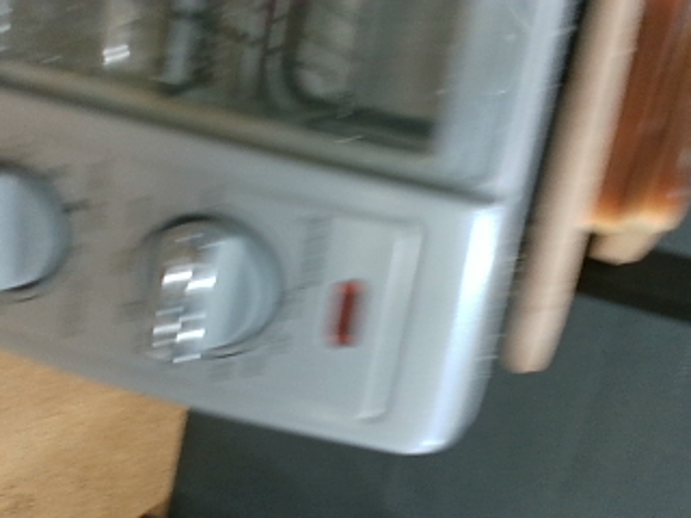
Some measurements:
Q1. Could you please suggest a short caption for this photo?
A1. Blurry close-up of a countertop appliance

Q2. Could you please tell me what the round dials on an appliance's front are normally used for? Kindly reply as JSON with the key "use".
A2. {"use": "turning to adjust the appliance's settings"}

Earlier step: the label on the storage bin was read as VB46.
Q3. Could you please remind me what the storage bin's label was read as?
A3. VB46

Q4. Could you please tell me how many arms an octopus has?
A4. An octopus has eight arms.

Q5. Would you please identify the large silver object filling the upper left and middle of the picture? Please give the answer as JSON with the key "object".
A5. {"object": "toaster oven"}

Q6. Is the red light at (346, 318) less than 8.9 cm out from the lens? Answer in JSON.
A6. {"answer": false}

